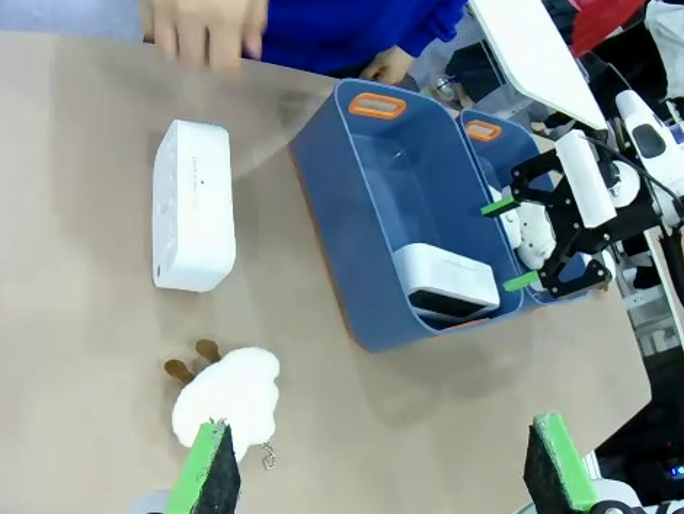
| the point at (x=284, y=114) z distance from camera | 59.0 centimetres |
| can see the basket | yes |
